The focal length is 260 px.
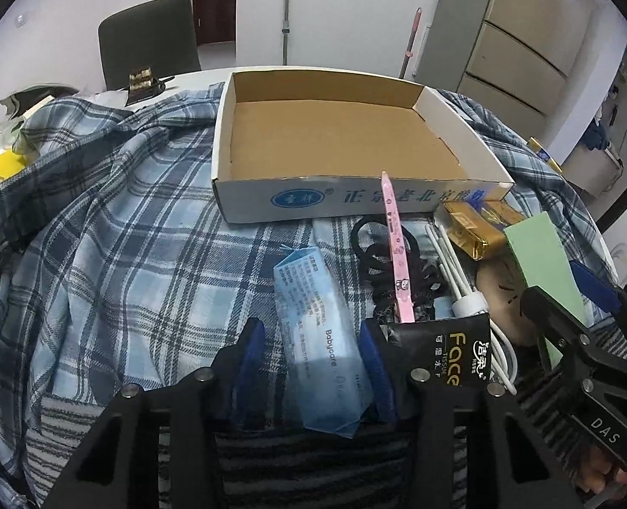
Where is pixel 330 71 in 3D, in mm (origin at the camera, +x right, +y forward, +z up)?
(19, 240, 204)

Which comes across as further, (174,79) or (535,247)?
(174,79)

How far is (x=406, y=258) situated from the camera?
0.142 m

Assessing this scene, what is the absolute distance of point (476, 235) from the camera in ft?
0.489

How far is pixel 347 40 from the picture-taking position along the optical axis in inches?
38.36

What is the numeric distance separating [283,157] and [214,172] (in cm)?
8.8

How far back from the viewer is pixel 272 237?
167 millimetres

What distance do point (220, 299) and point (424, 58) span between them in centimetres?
147.9

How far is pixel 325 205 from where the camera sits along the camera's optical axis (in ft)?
0.536

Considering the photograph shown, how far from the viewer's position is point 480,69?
64.4 cm

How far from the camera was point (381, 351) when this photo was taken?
88 mm

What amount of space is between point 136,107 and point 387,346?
0.409m

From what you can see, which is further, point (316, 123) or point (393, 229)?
point (316, 123)

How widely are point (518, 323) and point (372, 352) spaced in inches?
4.77

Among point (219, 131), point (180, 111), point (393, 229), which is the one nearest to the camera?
point (393, 229)

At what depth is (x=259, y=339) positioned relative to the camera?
10.4 cm

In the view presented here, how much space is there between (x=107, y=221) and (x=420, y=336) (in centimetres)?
21.4

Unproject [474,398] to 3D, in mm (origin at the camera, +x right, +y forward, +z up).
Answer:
(49, 60, -44)

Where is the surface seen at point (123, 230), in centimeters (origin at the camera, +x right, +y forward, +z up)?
(-14.1, 15.7, 1.8)

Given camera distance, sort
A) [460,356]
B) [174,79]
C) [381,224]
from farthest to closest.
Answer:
[174,79], [381,224], [460,356]

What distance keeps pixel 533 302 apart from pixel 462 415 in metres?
0.093

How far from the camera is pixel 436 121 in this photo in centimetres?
26.2

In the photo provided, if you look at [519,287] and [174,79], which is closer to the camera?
[519,287]
